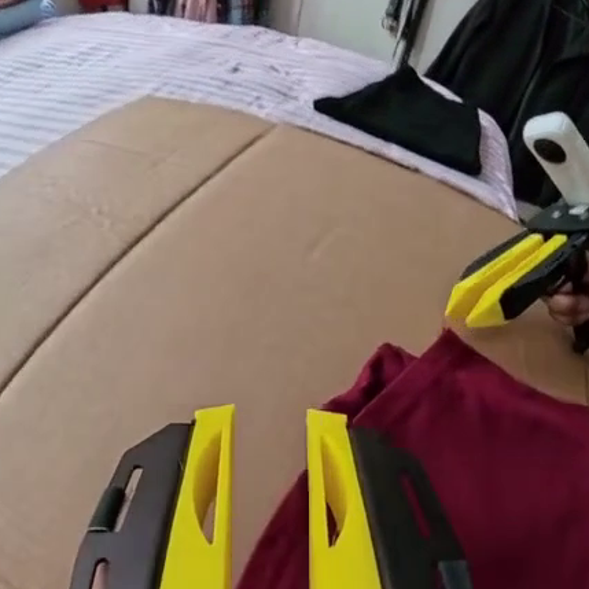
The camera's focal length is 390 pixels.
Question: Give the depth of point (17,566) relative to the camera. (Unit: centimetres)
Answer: roughly 23.5 centimetres

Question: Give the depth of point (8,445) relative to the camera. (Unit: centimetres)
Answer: roughly 31.5 centimetres

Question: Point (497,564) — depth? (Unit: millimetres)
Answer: roughly 300 millimetres

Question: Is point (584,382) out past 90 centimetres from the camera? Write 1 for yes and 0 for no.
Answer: 0

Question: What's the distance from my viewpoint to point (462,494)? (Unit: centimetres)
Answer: roughly 34.5 centimetres

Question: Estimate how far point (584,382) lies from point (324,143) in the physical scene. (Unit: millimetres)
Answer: roughly 682 millimetres

